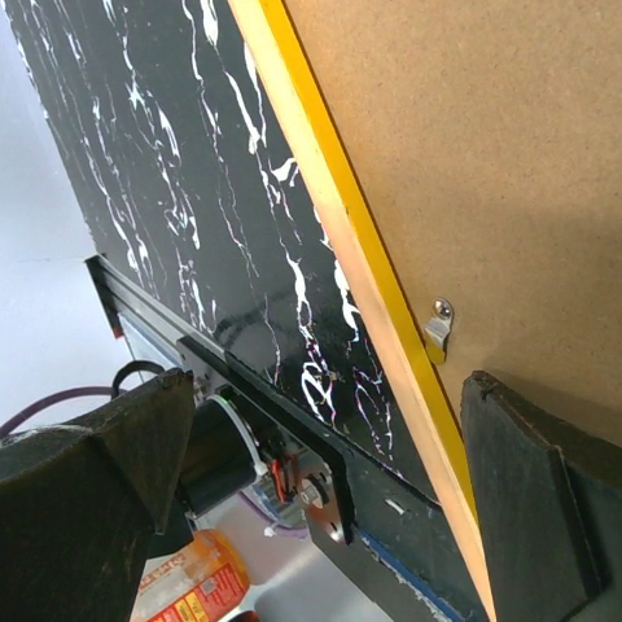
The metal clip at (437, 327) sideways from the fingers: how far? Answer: Right 0.033 m.
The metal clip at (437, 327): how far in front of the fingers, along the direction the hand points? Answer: 0.019 m.
